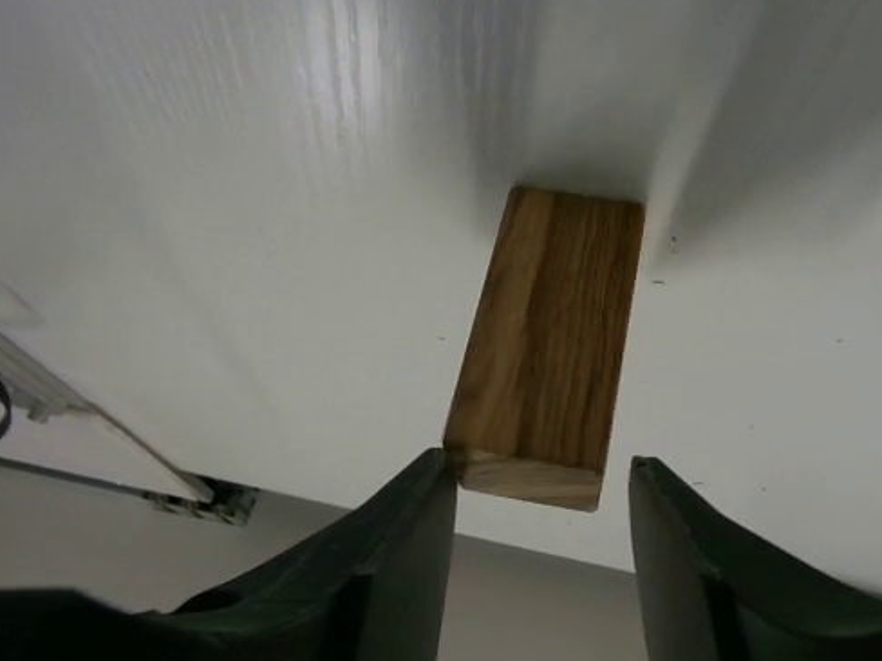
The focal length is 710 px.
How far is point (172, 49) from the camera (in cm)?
13.2
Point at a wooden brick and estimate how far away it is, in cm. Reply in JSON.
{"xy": [546, 345], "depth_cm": 13.3}
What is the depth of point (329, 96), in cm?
13.6
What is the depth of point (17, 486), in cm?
65.9
